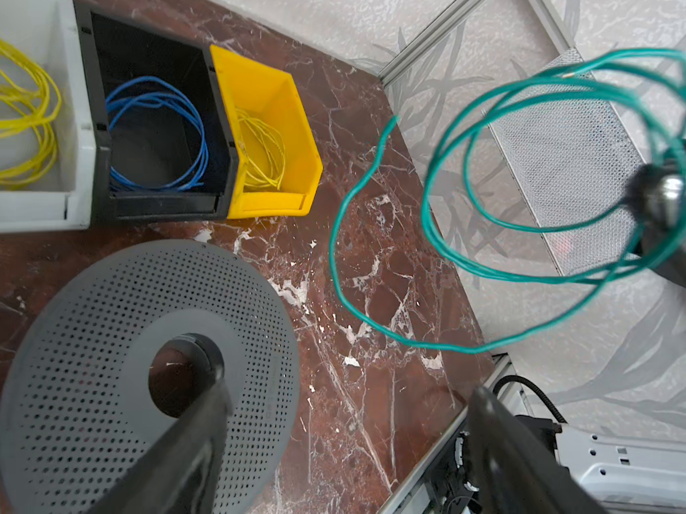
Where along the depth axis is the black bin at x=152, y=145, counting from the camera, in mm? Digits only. 366
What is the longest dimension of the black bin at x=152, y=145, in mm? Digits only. 183
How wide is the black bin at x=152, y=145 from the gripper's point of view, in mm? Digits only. 120
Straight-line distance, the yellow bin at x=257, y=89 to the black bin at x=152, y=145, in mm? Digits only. 157
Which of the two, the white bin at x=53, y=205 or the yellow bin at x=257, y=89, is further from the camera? yellow bin
